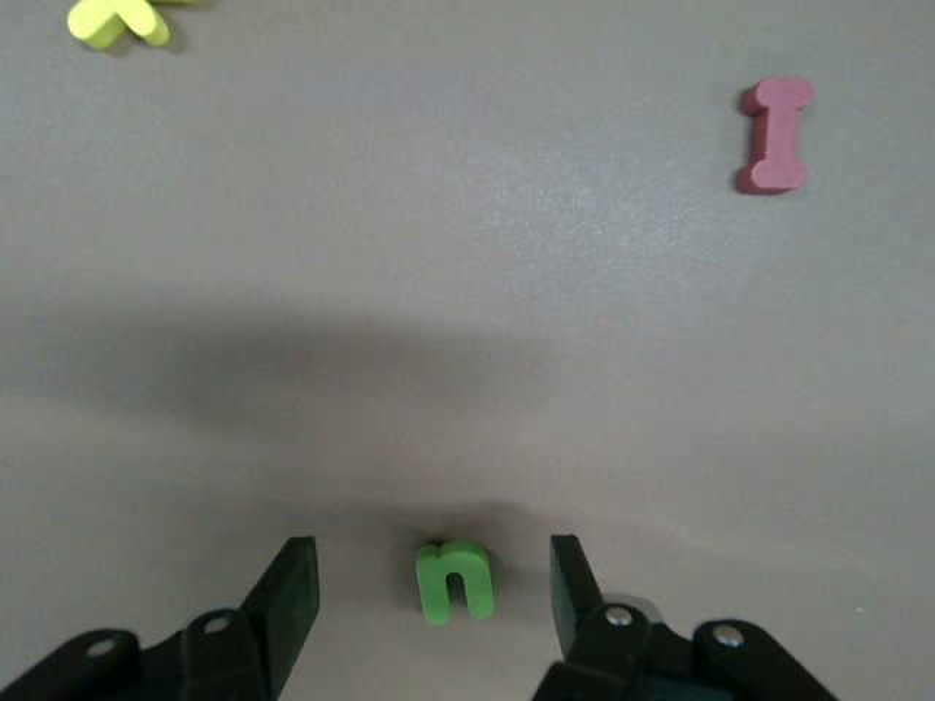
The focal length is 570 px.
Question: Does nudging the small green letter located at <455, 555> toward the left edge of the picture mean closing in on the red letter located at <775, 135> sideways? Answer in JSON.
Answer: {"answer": "no"}

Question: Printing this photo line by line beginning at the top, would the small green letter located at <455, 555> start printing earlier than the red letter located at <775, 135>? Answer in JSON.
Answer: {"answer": "no"}

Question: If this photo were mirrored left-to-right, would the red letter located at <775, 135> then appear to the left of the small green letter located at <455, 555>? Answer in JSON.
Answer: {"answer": "yes"}

